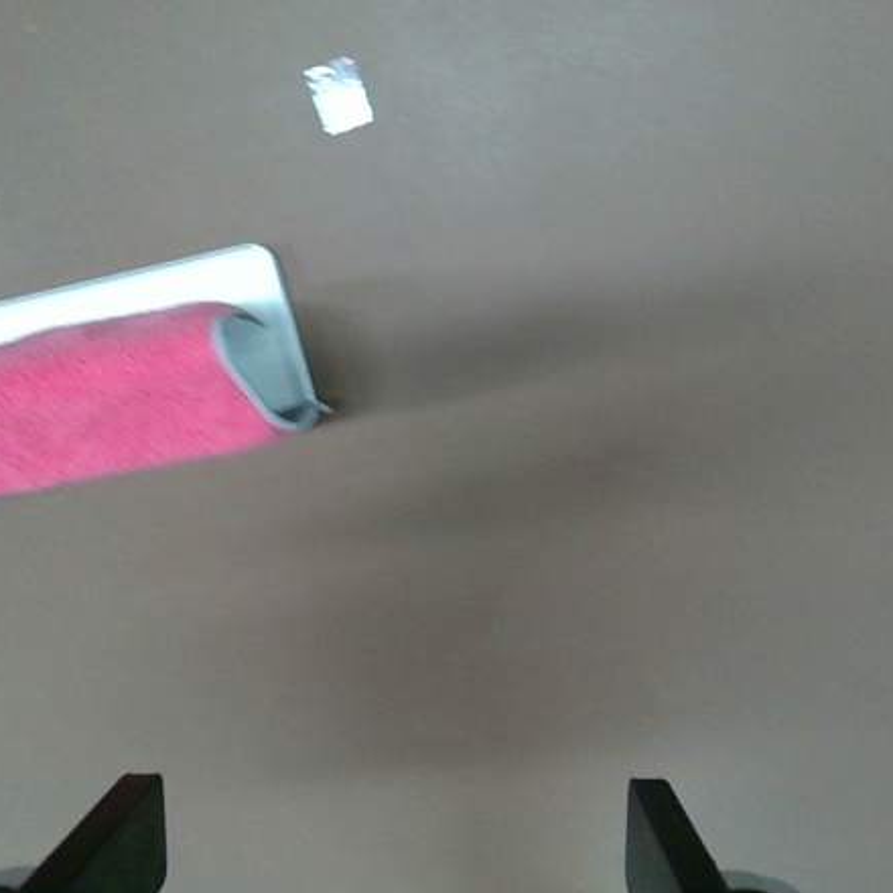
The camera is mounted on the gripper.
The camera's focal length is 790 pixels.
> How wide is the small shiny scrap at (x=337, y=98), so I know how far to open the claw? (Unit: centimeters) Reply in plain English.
Edge to edge, the small shiny scrap at (x=337, y=98) spans 2.8 centimetres.
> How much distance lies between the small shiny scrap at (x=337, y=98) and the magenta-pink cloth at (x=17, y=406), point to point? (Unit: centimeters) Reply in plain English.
Between the small shiny scrap at (x=337, y=98) and the magenta-pink cloth at (x=17, y=406), the distance is 22.0 centimetres.
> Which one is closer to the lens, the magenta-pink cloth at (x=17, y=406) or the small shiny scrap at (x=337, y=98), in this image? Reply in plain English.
Between the small shiny scrap at (x=337, y=98) and the magenta-pink cloth at (x=17, y=406), the nearer to the camera turns out to be the magenta-pink cloth.
